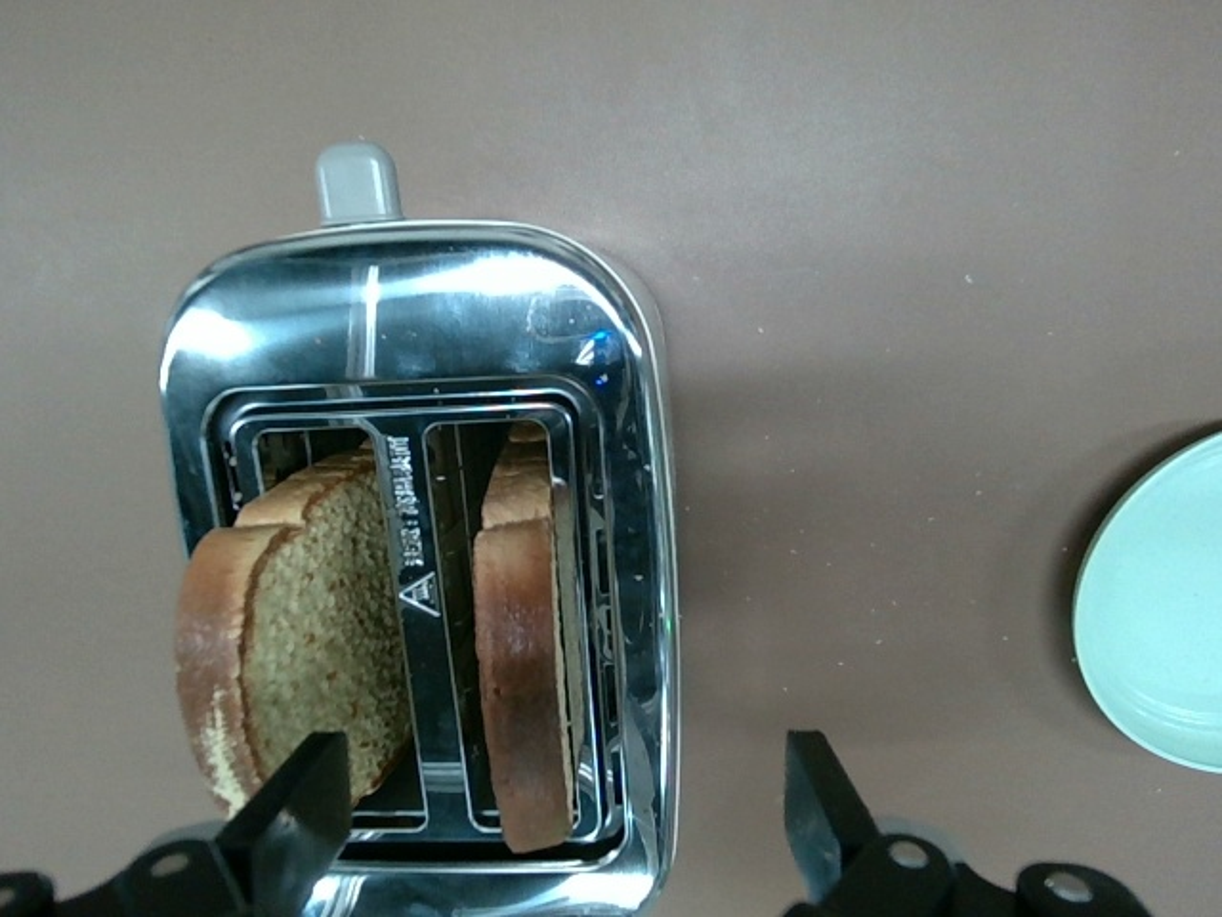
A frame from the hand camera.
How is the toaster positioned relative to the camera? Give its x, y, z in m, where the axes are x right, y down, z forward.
(-0.060, -0.037, 0.206)

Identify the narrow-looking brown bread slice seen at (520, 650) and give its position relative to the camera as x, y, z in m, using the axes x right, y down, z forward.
(-0.024, 0.046, 0.185)

